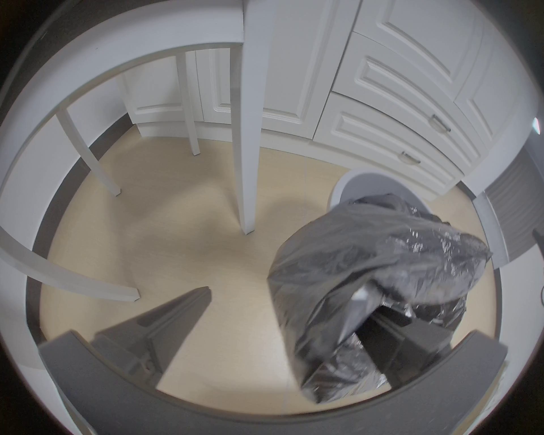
- nearer to lens (pixel (255, 251) / pixel (234, 321)): Pixel (234, 321).
- depth reading for pixel (273, 248): 35.7 centimetres.
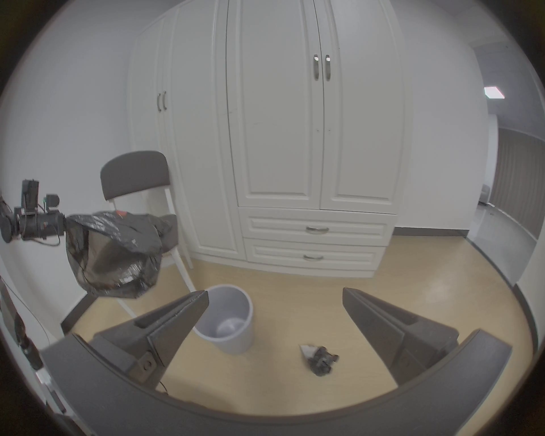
- nearer to lens (pixel (397, 193) / pixel (269, 288)): Pixel (397, 193).
- depth reading for pixel (367, 193): 58.1 centimetres.
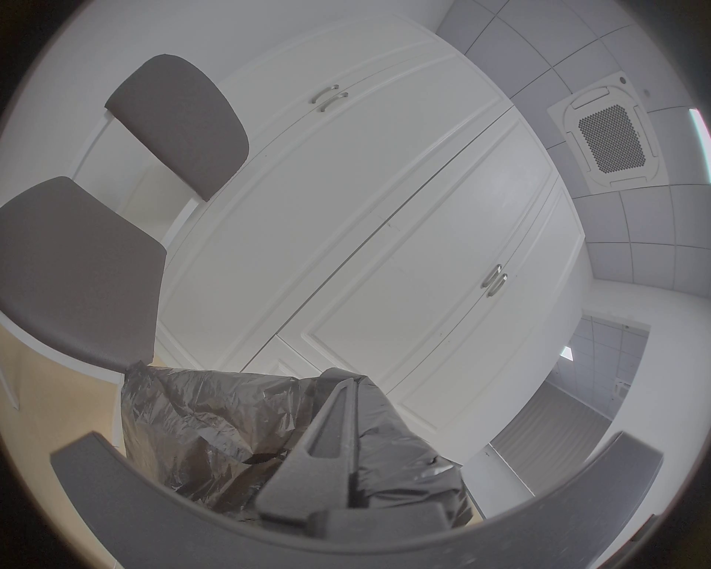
- nearer to lens (pixel (266, 268) / pixel (445, 441)): Pixel (266, 268).
- depth reading for pixel (501, 264): 57.0 centimetres.
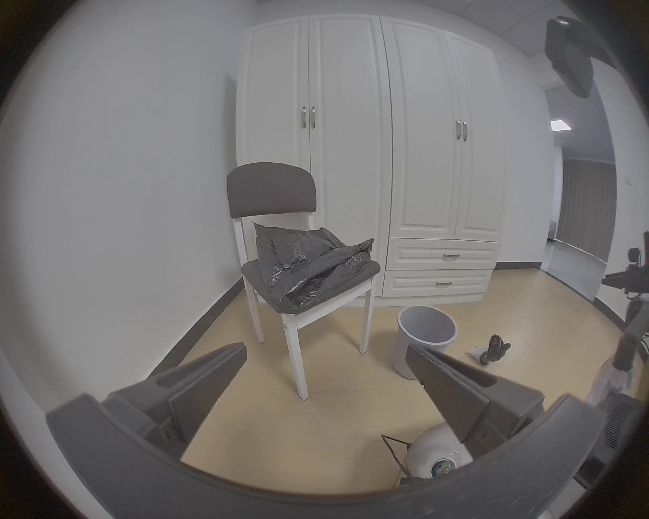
- nearer to lens (pixel (329, 299) / pixel (414, 168)): Pixel (329, 299).
- depth reading for pixel (180, 307): 68.7 centimetres.
